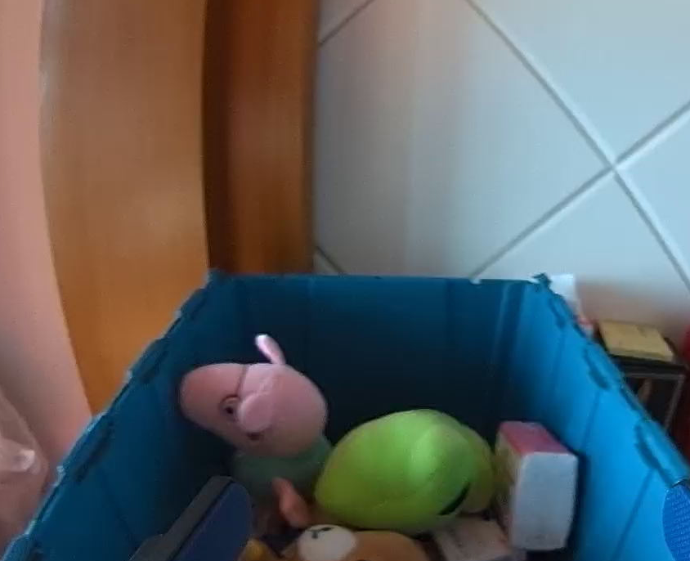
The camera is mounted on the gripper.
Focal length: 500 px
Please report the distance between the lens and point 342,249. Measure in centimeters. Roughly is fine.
about 78 cm
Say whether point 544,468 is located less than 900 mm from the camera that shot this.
yes
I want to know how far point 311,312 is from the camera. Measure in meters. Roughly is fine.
about 0.61 m
